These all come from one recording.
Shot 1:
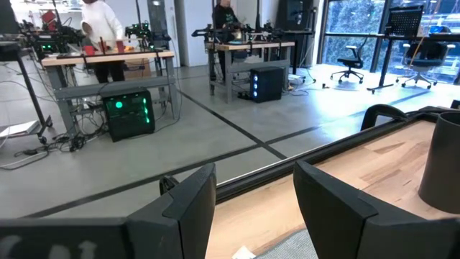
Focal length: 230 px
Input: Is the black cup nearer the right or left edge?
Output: right
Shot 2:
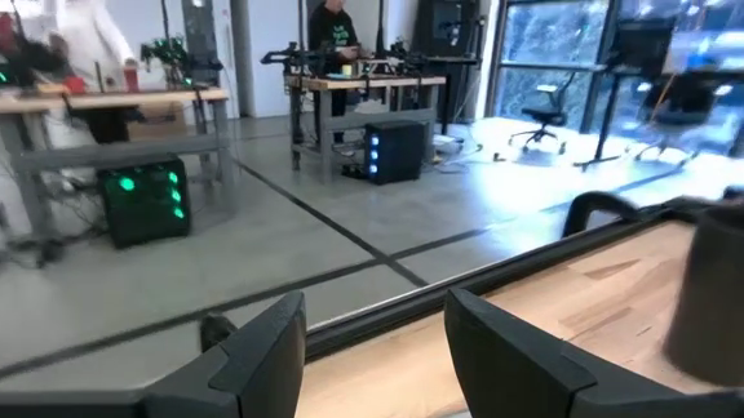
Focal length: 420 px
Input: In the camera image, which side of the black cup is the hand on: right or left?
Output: left
